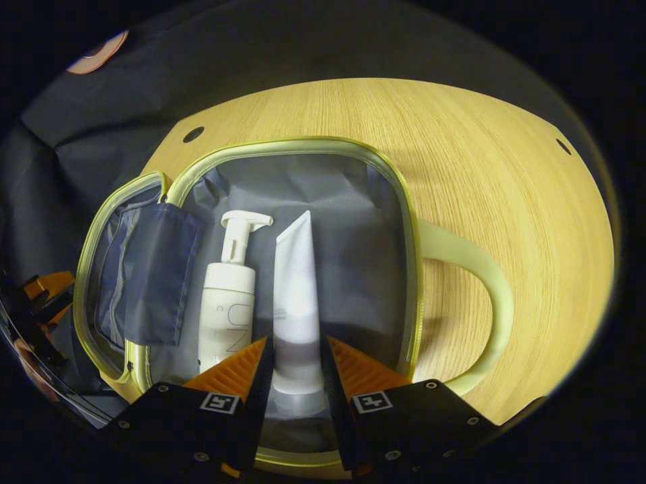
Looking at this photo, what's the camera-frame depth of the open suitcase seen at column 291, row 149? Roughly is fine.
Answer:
0.17 meters, roughly.
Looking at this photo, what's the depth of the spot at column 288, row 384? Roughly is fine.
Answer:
0.11 meters, roughly.
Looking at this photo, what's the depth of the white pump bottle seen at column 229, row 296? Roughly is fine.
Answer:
0.15 meters, roughly.
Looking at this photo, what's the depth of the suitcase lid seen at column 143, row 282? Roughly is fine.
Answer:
0.15 meters, roughly.
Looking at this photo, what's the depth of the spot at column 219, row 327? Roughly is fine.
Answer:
0.14 meters, roughly.
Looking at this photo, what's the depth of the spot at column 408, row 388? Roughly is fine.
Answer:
0.07 meters, roughly.
